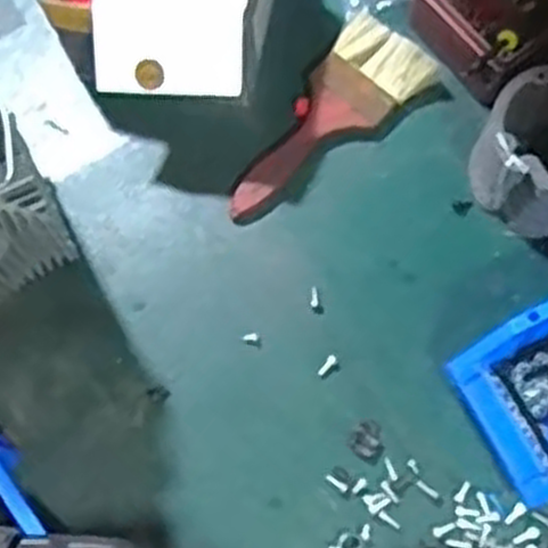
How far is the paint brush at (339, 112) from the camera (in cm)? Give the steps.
Opposite edges: (230, 218), (425, 50)
True span parallel to the image plane ≈ 20.2 cm
Apparent span = sqrt((425 - 230)^2 + (218 - 50)^2) = 257 px
Focal length ≈ 900 px
Distance = focal length * true span / apparent span = 900 * 20.2 / 257 = 70.7 cm
